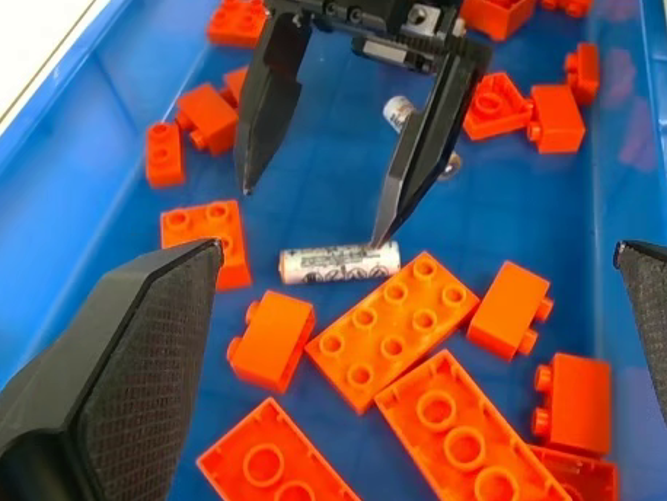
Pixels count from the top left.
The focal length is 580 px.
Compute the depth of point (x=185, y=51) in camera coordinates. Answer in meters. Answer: That's 0.287 m.
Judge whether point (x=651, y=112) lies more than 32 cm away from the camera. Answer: no
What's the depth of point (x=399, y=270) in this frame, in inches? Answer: 8.6 in from the camera.
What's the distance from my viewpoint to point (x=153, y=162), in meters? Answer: The camera is 0.250 m from point (x=153, y=162).
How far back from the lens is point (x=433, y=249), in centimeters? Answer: Its depth is about 23.1 cm.
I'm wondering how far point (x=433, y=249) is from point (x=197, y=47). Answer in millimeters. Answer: roughly 167 mm
